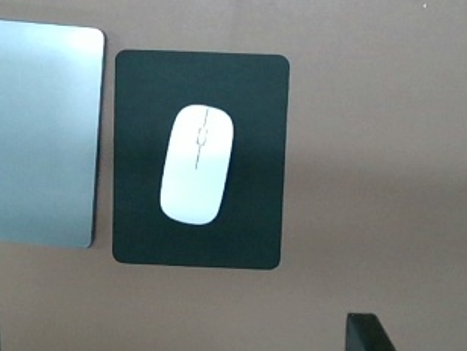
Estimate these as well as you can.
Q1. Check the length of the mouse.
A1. close to 11.3 centimeters

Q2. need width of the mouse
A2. It's about 5.7 centimeters across.

